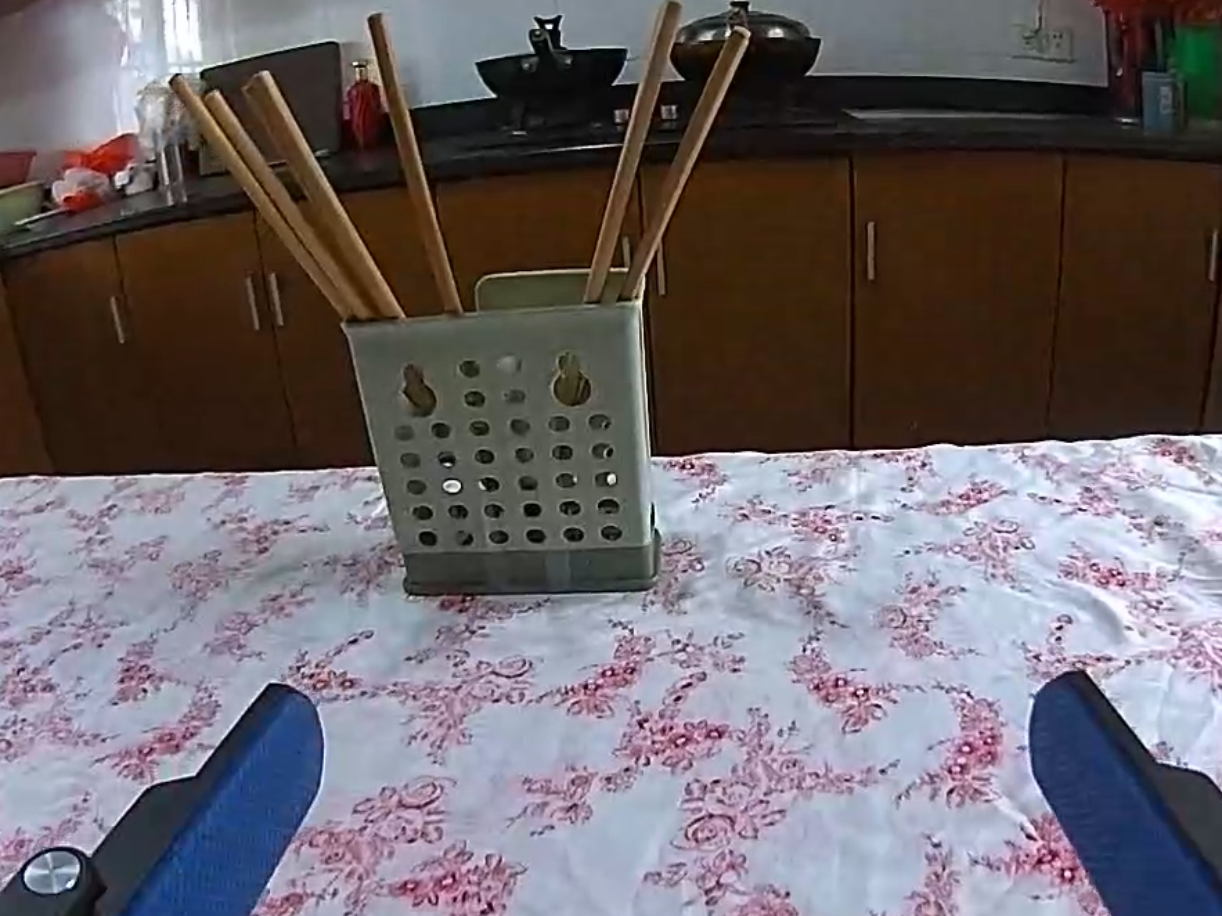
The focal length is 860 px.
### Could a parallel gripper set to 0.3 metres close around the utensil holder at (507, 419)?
yes

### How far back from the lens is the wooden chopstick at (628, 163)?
Somewhere near 0.321 metres.

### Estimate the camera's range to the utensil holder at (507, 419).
Estimated at 0.382 metres.

